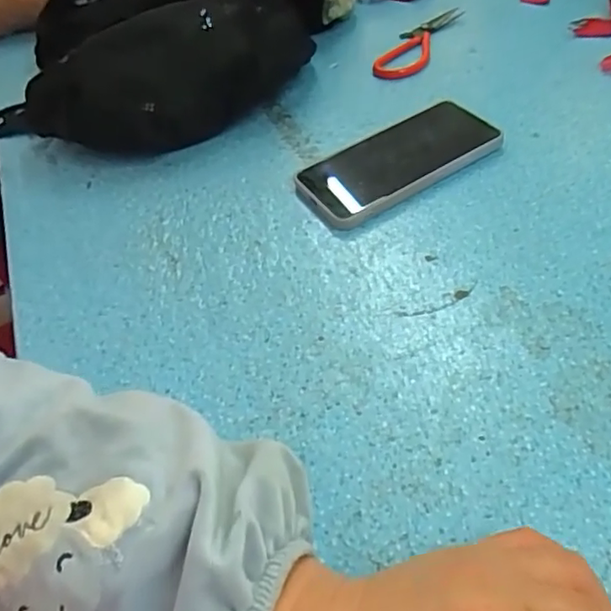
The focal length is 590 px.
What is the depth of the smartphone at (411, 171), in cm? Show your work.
Edge pixels: (312, 210), (487, 122)
Physical size across the line of sight ≈ 16.0 cm
Size in the image = sqrt((487 - 312)^2 + (210 - 122)^2) = 196 px
Depth = focal length * physical size / size in the image = 590 * 16.0 / 196 = 48.2 cm
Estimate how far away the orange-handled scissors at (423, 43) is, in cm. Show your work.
Edge pixels: (384, 80), (456, 7)
Physical size across the line of sight ≈ 11.1 cm
Size in the image = sqrt((456 - 384)^2 + (80 - 7)^2) = 103 px
Depth = focal length * physical size / size in the image = 590 * 11.1 / 103 = 63.6 cm
